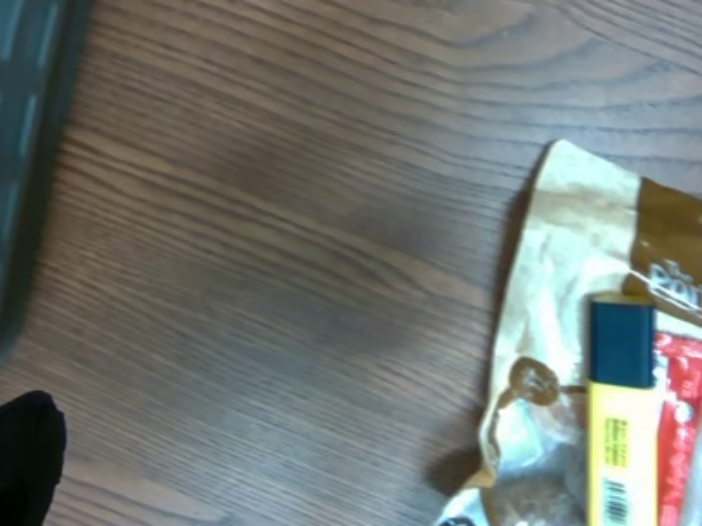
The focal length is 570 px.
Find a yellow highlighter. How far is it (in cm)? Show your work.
Location: (626, 400)
Edges: (590, 415), (657, 416)
Size in the image = √((657 − 590)² + (416 − 415)²) = 67 px
True size ≈ 2.5 cm
Depth = focal length × true size ÷ size in the image = 570 × 2.5 ÷ 67 = 21.3 cm
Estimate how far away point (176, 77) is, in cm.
26.4
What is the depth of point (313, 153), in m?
0.26
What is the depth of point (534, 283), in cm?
24.1
